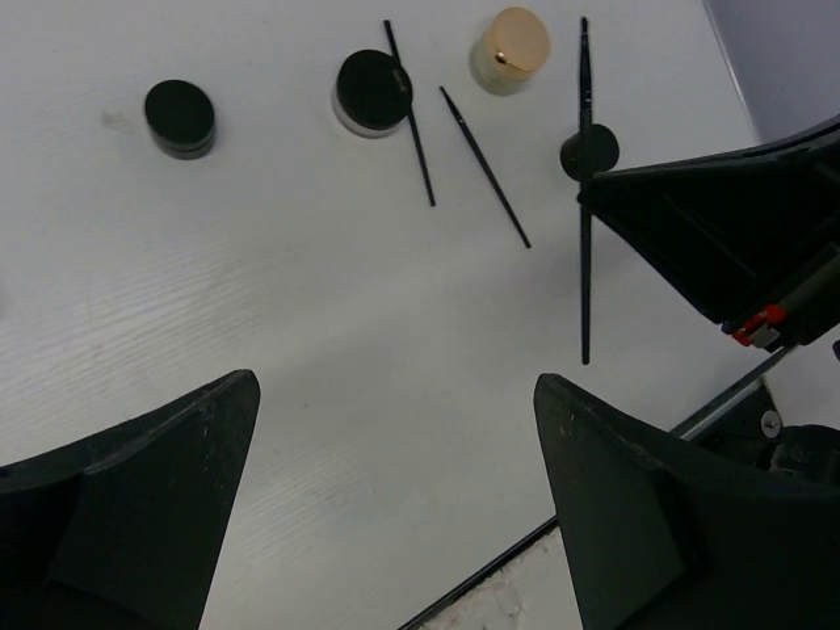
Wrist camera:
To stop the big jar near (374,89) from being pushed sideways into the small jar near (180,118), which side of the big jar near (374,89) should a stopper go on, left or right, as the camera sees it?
left
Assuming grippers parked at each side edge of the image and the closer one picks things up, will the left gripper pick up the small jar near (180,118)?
yes
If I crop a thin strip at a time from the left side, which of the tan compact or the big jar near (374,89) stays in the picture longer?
the tan compact
